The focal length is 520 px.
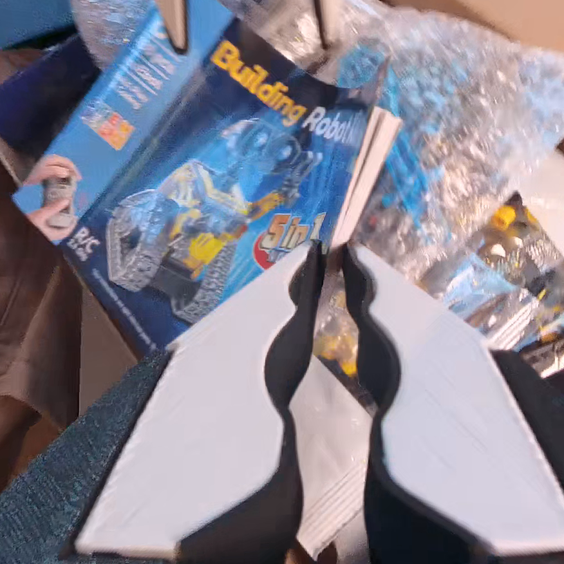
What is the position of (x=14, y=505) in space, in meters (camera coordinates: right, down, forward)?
(-0.034, 0.029, 0.072)

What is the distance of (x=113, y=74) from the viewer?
0.784ft

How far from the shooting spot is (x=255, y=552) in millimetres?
70

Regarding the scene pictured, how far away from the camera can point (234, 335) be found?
100 mm

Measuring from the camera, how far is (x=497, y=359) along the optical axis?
89 millimetres

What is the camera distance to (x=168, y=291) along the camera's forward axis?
210mm

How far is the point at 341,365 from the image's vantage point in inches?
7.63

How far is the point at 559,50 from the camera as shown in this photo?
0.226 metres

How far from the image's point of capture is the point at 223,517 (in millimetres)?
67

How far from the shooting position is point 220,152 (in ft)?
0.719
